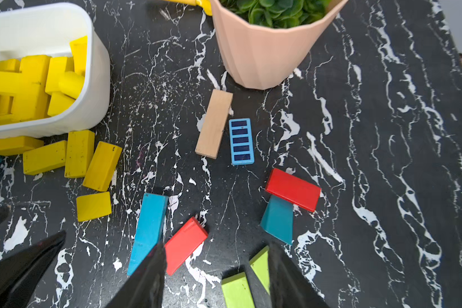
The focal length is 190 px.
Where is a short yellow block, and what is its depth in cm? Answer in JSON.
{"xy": [102, 166], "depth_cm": 25.6}
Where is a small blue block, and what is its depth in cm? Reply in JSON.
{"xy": [276, 222], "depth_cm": 21.4}
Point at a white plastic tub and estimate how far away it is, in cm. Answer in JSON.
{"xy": [39, 30], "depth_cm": 28.3}
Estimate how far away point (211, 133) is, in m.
0.26
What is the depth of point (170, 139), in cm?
27.4
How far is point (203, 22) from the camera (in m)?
0.32
